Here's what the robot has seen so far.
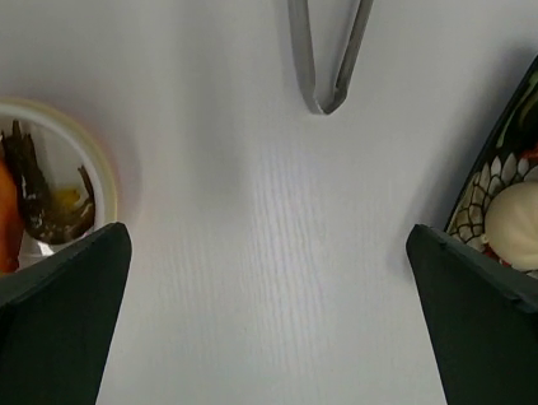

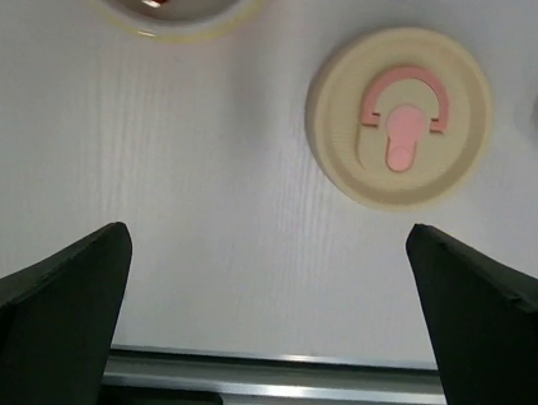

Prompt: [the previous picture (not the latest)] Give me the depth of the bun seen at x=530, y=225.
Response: 31.5 centimeters

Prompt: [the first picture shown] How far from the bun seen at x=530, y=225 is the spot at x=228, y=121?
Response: 20.5 centimeters

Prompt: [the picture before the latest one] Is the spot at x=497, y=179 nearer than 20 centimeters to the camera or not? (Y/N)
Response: N

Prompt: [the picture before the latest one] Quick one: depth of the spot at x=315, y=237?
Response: 33.7 centimeters

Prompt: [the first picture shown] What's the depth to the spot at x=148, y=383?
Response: 33.1 centimeters

